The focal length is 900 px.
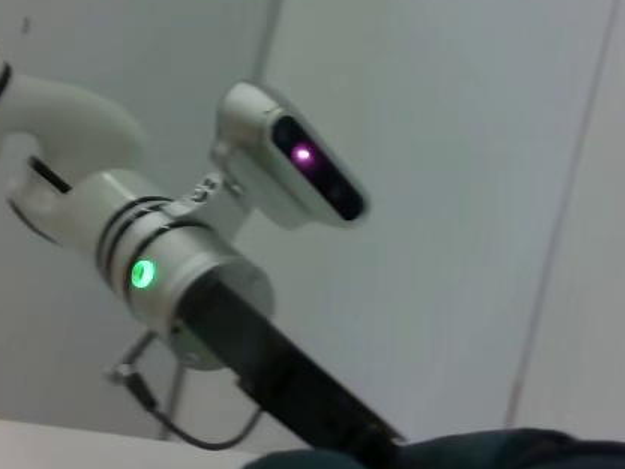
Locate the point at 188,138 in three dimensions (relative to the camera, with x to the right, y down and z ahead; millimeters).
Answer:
(-206, -159, 1491)

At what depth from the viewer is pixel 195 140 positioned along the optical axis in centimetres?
149.5

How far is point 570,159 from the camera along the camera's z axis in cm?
72.6

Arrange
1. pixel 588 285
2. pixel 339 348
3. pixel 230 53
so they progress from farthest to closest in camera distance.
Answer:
pixel 230 53 > pixel 339 348 > pixel 588 285

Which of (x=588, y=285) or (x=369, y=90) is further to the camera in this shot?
(x=369, y=90)

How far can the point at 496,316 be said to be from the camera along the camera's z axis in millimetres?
768

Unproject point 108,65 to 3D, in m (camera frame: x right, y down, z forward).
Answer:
(-0.327, -0.272, 1.437)

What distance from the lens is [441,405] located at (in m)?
0.815

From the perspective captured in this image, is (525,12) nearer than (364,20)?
Yes

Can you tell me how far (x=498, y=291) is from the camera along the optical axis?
771mm

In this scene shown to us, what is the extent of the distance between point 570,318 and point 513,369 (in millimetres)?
72

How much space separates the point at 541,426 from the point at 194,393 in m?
0.746

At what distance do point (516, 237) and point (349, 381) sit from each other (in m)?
0.277

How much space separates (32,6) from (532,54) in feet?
2.931

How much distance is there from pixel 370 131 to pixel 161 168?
57.7 centimetres

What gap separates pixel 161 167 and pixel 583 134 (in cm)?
90.1

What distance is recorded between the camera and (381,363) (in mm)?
907

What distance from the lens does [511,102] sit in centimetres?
80.0

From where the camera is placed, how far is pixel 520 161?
775 millimetres

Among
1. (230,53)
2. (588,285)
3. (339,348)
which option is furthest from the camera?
(230,53)

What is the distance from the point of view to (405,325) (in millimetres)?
880

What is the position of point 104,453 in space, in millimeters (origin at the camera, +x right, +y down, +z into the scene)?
(-180, 189, 789)

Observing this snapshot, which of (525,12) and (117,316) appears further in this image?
(117,316)
